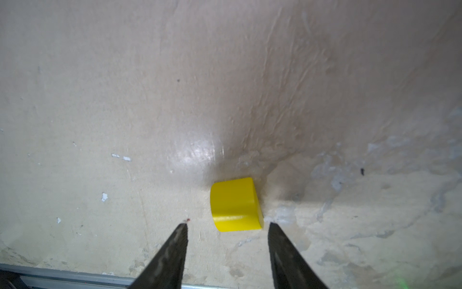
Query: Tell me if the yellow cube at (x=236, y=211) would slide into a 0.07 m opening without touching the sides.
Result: Yes
